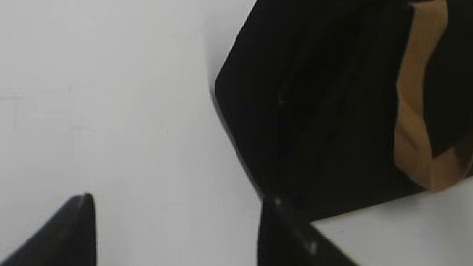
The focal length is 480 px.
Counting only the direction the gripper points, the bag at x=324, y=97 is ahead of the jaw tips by 0.22 m.
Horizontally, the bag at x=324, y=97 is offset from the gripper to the right.
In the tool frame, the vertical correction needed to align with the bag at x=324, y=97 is 0.04 m down.
